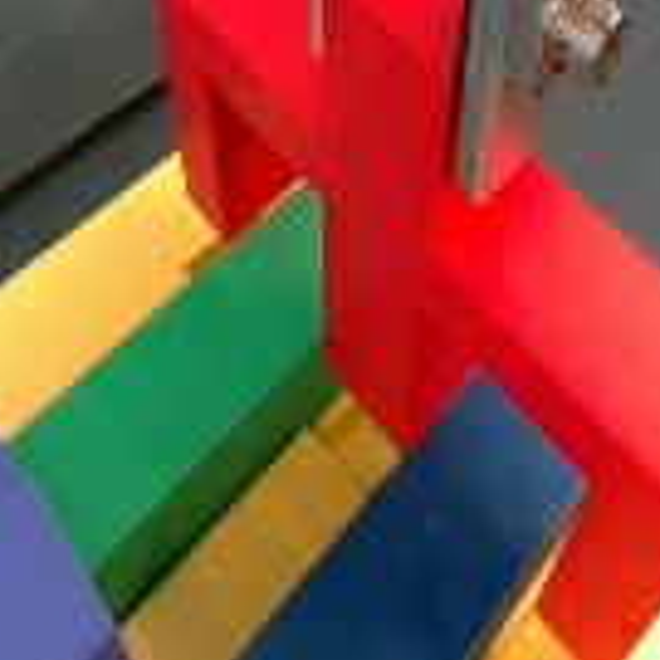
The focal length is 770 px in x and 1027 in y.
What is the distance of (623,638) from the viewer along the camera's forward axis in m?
0.158

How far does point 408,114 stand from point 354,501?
0.114 metres

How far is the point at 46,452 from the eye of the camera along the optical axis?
20.2 cm

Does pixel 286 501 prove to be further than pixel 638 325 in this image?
Yes

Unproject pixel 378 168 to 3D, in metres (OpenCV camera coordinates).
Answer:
(0.010, -0.024, 0.149)

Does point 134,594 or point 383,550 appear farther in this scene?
point 134,594

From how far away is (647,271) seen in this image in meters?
0.145

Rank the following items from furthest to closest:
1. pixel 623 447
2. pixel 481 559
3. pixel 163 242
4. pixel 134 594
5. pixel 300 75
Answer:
pixel 163 242 > pixel 134 594 > pixel 481 559 > pixel 300 75 > pixel 623 447

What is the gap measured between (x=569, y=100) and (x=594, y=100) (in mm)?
13

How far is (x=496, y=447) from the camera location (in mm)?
204

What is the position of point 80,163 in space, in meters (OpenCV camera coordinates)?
(-0.116, -0.059, 0.360)

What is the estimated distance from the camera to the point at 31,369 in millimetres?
245

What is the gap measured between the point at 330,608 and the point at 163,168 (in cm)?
14.9

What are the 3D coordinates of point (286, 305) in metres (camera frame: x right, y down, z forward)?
(-0.013, -0.006, 0.224)

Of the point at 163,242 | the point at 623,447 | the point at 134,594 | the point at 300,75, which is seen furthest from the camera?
the point at 163,242

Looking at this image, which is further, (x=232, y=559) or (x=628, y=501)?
(x=232, y=559)

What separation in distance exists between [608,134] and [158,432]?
0.881ft

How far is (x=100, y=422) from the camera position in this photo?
20.6 cm

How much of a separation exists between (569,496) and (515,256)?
7.3 centimetres

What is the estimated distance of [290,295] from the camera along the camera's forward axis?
0.226 meters

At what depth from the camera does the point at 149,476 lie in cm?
20.0

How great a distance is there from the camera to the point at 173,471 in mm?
200

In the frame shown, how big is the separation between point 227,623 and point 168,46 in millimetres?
114
